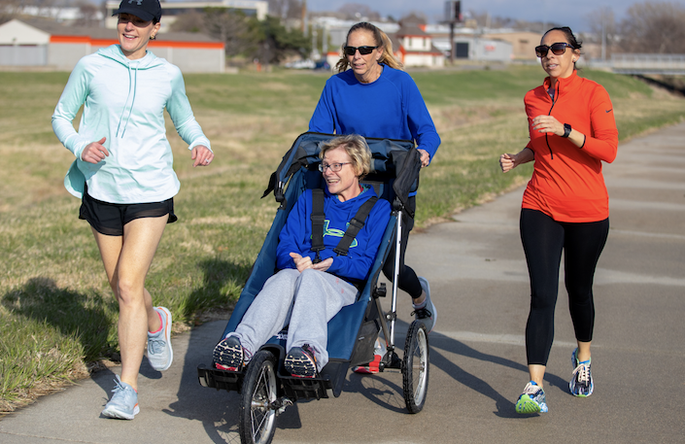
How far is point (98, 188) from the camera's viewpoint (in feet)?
13.6

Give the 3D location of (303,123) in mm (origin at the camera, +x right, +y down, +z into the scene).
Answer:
(-1775, -4485, 34249)

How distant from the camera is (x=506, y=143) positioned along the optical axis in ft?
68.7

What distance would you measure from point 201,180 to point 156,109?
11.7m

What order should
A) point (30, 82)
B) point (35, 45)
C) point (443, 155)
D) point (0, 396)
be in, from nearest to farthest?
point (0, 396) → point (443, 155) → point (30, 82) → point (35, 45)

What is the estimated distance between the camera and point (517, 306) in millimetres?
6458

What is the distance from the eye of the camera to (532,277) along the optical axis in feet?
14.3

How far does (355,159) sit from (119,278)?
155cm

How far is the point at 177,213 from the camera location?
34.2ft

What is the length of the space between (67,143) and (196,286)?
260 centimetres

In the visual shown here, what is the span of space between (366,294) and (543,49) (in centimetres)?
174

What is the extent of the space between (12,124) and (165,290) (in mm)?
27363

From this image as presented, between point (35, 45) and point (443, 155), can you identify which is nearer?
point (443, 155)

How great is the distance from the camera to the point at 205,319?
5952 mm

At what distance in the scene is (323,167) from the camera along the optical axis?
4.65m

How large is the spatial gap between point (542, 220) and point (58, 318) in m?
3.41

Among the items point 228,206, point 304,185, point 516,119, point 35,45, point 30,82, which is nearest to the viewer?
point 304,185

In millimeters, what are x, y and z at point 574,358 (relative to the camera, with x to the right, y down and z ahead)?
(1438, 848, 4631)

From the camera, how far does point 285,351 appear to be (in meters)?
3.84

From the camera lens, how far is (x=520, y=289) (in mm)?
7010

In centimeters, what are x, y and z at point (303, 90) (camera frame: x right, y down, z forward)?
(-259, -876, 5002)

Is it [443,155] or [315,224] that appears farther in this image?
[443,155]

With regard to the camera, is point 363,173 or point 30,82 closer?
point 363,173
